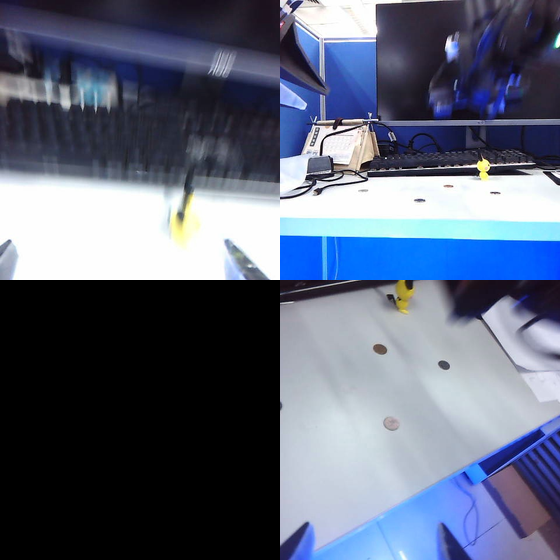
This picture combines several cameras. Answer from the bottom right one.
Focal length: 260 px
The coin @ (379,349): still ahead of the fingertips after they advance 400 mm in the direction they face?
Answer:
No.
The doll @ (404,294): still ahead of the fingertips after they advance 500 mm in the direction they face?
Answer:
No.
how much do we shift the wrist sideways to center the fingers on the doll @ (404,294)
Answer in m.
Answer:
Right: 0.012 m.
